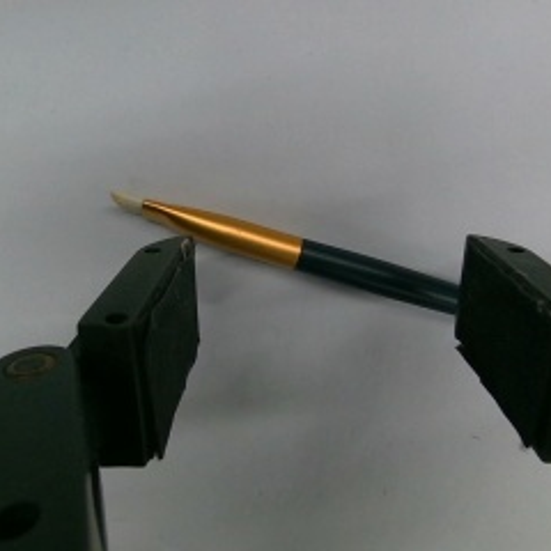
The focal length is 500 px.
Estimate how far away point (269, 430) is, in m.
0.12
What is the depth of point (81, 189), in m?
0.11
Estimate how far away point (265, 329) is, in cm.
11.8
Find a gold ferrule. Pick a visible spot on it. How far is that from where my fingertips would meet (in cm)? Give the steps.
Where the fingertips would meet: at (320, 254), depth ≈ 10.8 cm
Gold ferrule: at (249, 239), depth ≈ 11.2 cm
Ahead = object depth − fingertip depth = 11.2 − 10.8 = 0.4 cm
Right of the fingertips ≈ -1.6 cm
Down from the fingertips ≈ -0.3 cm
Total distance = √(ahead² + right² + down²) = √(0.4² + (-1.6)² + (-0.3)²) = 1.7 cm
